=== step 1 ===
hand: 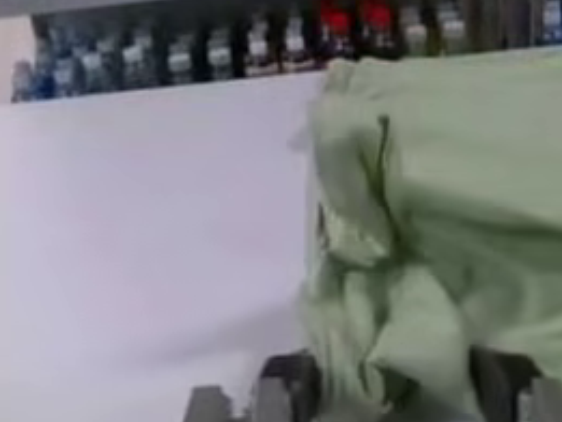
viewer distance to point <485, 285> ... 26.6 cm.
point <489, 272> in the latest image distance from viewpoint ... 26.9 cm.
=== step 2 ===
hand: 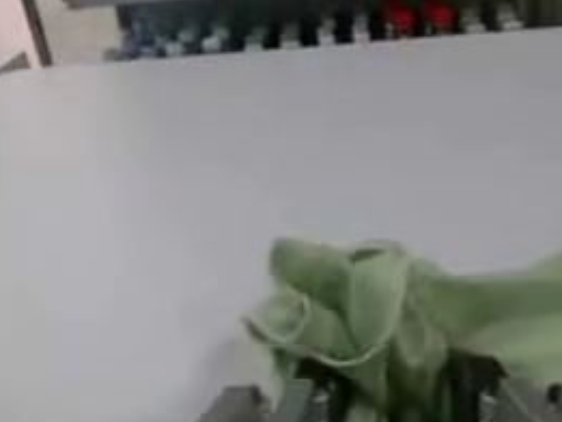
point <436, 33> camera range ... 134.0 cm.
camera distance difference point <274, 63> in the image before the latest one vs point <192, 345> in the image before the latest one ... 104.0 cm.
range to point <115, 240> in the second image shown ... 33.4 cm.
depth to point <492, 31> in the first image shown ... 121.1 cm.
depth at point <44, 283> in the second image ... 30.9 cm.
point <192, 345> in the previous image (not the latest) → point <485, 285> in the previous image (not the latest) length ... 11.1 cm.
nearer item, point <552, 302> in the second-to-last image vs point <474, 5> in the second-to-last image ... Point <552, 302> in the second-to-last image.
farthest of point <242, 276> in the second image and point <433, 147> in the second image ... Point <433, 147> in the second image.
